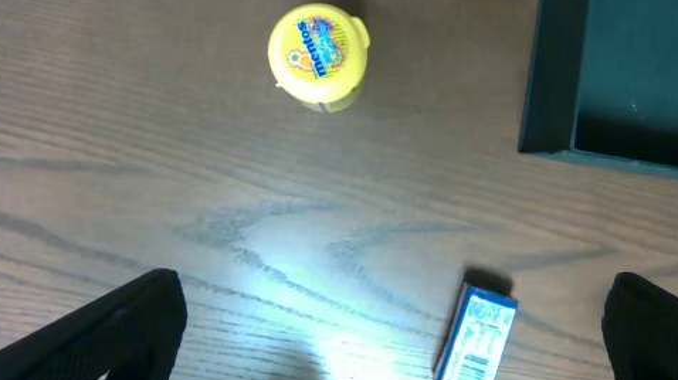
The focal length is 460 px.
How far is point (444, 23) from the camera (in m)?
0.359
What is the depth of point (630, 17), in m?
0.365
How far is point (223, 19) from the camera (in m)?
0.346
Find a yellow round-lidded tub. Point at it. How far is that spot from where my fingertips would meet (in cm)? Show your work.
Where the fingertips would meet: at (385, 296), depth ≈ 9.5 cm
Yellow round-lidded tub: at (319, 36), depth ≈ 25.7 cm
Forward = object depth - fingertip depth = 25.7 - 9.5 = 16.2 cm
Right of the fingertips ≈ -3.8 cm
Down from the fingertips ≈ -8.8 cm
Straight-line distance = √(forward² + right² + down²) = √(16.2² + (-3.8)² + (-8.8)²) = 18.8 cm
